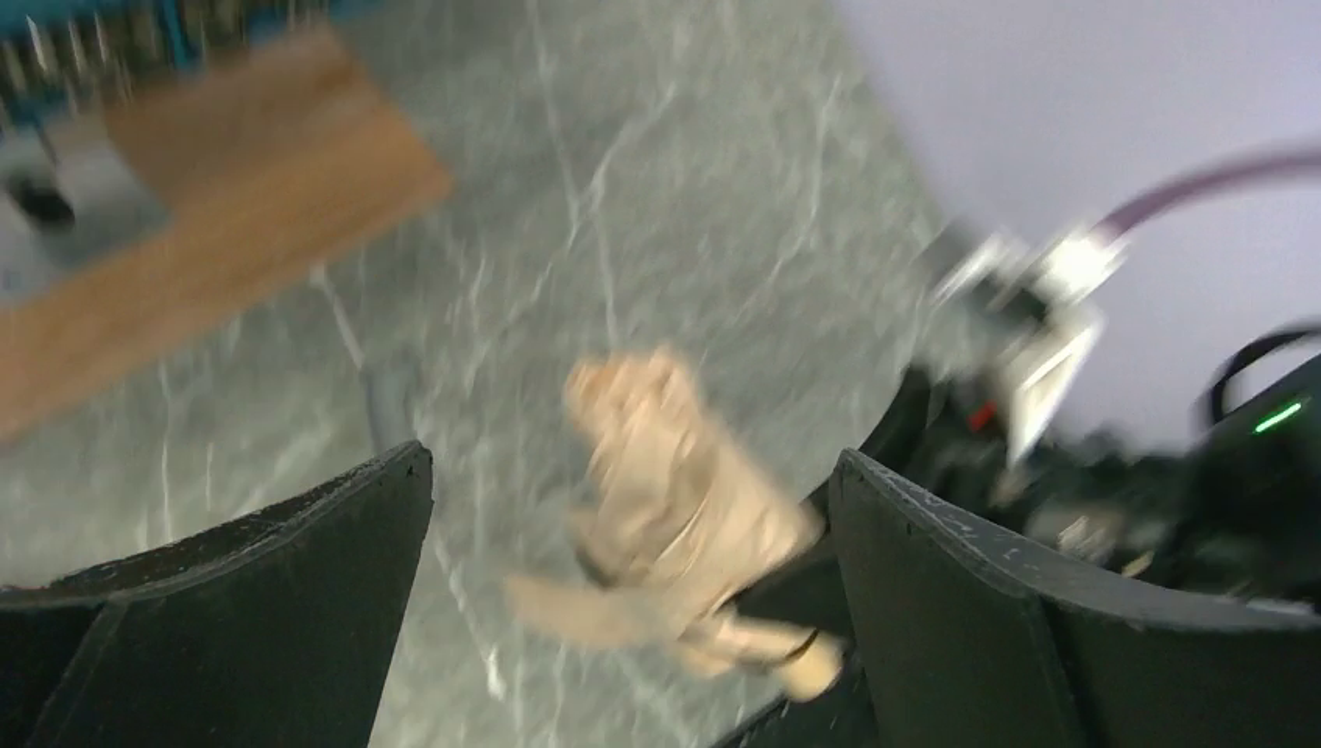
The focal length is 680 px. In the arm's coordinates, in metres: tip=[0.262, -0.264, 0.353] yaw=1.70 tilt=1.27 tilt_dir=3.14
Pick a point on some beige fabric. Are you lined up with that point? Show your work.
Beige fabric: pixel (695, 525)
Going straight down, the gripper lands at: (441, 564)
Error right in the picture ≈ 0.061 m
Error up in the picture ≈ 0.000 m
Picture right, in the arm's axes = (cos(yaw), sin(yaw)) = (cos(1.70), sin(1.70)) = (-0.129, 0.992)
Picture up, in the arm's axes = (-sin(yaw), cos(yaw)) = (-0.992, -0.129)
Move = error right × picture right + error up × picture up = 0.061 × (-0.129, 0.992) + 0.000 × (-0.992, -0.129) = (-0.008, 0.061) m
Target = tip + move = (0.262, -0.264) + (-0.008, 0.061) = (0.254, -0.203) m
Distance to move = √((-0.008)² + 0.061²) = 0.062 m
Lined up (within 0.02 m)? 0.062 ≥ 0.02, so no
